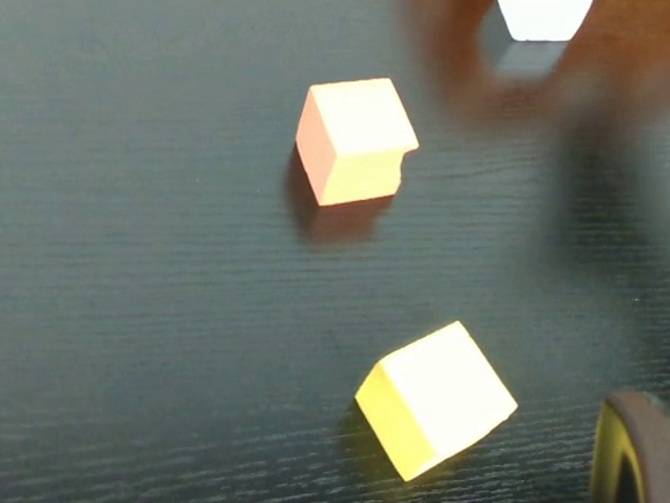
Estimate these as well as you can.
**Question:** Range to pixel (118,239)? Roughly is fine.
**Answer:** 32 cm

**Question:** quick q: pixel (527,422) farther from cam than pixel (643,10)? Write 1 for yes and 0 for no.
**Answer:** 0

**Question:** What depth does the camera see pixel (625,123) at? Roughly is fine.
**Answer:** 42 cm

**Question:** Camera-to-pixel (344,385) range? Roughly is fine.
**Answer:** 31 cm

**Question:** Check which of pixel (233,191) and pixel (275,19) is farther from the camera.
**Answer:** pixel (275,19)

**Question:** Based on this photo, what's the distance between pixel (275,19) and pixel (233,191)? Roughly is fine.
**Answer:** 11 cm

